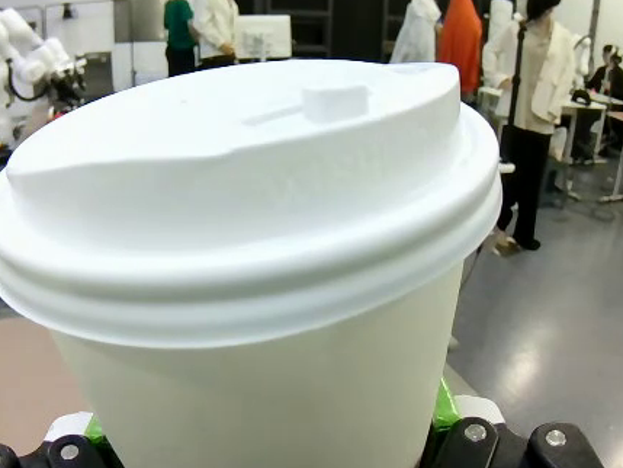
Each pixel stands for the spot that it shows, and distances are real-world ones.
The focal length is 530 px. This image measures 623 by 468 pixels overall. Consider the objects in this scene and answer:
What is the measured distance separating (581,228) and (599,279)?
83.9cm

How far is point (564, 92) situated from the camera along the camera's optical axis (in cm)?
289.0

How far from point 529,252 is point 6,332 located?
321.3 centimetres

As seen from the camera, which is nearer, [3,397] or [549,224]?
[3,397]

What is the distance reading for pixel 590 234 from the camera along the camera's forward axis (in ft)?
12.06

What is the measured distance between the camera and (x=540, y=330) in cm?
252.3

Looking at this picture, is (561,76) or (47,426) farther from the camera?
(561,76)

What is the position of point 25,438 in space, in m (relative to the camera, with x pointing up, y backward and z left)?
(-0.292, -0.633, 0.398)

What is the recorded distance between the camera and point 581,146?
518.6 cm

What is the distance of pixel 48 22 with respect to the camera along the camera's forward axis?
5208 mm

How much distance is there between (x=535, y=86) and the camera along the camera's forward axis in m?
2.85

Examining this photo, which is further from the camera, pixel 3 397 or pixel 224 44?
pixel 224 44

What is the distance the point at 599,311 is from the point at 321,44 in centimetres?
497.4

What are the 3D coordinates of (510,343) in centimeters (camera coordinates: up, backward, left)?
(-52.6, -240.8, -96.6)

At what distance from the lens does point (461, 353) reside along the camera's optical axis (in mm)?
2334

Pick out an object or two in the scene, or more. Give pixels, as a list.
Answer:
- tall cup (249, 287)

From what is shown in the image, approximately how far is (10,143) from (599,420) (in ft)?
10.22

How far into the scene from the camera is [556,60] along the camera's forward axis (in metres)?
2.76
